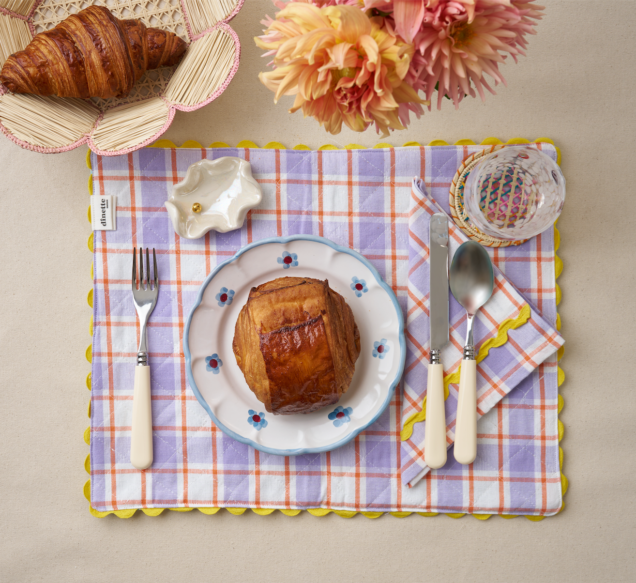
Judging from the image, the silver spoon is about 8.0 inches long.
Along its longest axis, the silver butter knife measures 9.3 inches.
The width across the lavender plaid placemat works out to 17.3 inches.
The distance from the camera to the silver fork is 24.1 inches.
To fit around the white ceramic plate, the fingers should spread 8.1 inches.
